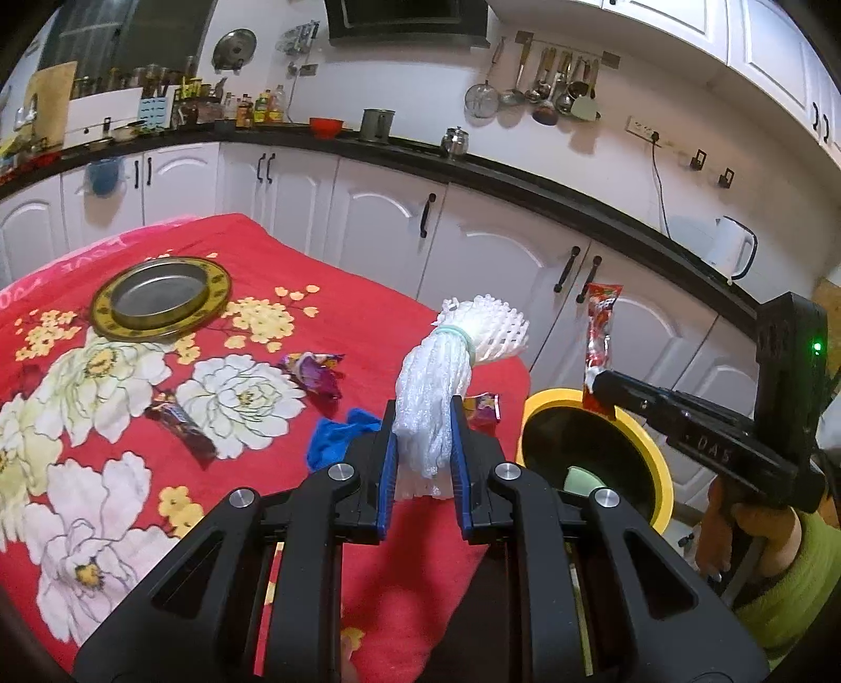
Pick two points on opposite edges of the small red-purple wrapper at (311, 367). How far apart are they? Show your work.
Actual size ≈ 3.3 cm
Opposite edges: (310, 392), (312, 352)
Apparent size = √((312 - 310)² + (392 - 352)²) = 40 px
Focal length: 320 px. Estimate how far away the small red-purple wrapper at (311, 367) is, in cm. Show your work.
Distance = focal length × actual size / apparent size = 320 × 3.3 / 40 = 26.4 cm
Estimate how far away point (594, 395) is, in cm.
18.8
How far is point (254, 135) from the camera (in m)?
1.033
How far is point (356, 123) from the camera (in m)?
1.380
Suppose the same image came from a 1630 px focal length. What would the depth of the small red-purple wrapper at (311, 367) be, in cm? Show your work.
Distance = focal length × actual size / apparent size = 1630 × 3.3 / 40 = 134.5 cm
